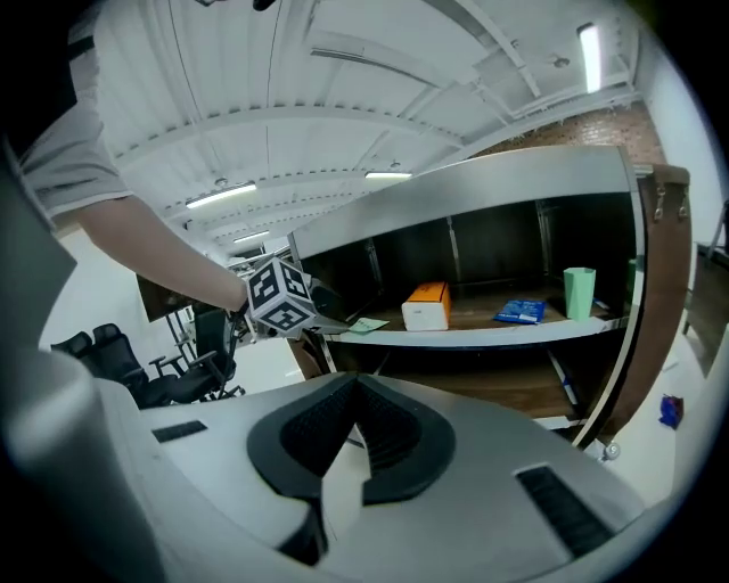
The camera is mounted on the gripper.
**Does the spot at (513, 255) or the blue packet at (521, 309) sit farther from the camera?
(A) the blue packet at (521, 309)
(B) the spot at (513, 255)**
(B)

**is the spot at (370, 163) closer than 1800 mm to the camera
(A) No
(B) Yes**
(A)

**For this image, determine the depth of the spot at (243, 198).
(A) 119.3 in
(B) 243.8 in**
(A)

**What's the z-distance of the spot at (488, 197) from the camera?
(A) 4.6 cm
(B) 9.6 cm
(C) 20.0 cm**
(C)

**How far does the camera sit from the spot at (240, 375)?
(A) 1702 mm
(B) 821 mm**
(A)

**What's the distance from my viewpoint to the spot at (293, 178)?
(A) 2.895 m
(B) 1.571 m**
(A)

